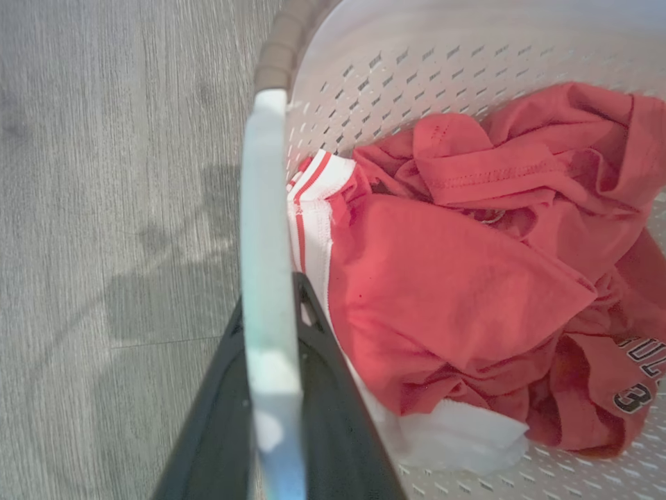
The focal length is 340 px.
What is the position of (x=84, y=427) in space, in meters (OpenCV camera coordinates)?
(-0.175, 0.127, 0.220)

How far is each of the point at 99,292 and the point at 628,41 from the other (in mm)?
327

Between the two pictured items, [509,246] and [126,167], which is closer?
[509,246]

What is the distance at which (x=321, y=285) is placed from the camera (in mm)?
168

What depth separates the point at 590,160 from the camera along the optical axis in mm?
191

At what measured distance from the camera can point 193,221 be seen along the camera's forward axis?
9.16 inches

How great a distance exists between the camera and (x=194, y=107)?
231mm

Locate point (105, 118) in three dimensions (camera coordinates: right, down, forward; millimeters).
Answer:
(-160, -93, 218)

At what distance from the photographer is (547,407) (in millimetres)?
206

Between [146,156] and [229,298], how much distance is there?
11.8 centimetres

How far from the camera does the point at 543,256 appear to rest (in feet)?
0.594

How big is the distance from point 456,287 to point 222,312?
0.154 meters

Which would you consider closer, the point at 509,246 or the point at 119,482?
the point at 509,246

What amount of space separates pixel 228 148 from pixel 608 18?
8.34 inches

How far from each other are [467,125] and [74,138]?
0.252m

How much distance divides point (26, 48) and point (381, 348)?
1.016 ft

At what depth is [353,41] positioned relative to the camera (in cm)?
11.9

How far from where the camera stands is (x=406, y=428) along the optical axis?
186 millimetres

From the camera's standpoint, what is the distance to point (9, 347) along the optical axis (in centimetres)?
20.8

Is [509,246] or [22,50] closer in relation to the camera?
[509,246]

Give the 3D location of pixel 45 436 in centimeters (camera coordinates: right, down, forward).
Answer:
(-20.2, 13.3, 21.4)
